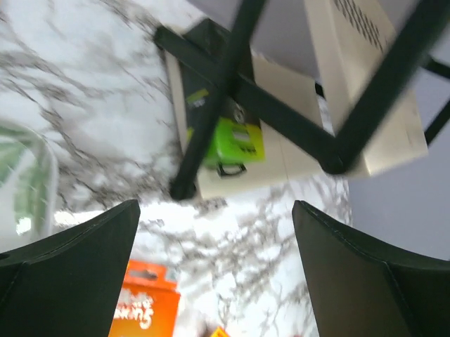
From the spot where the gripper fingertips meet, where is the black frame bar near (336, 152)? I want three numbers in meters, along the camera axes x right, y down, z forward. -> (0.091, -0.034, 0.063)
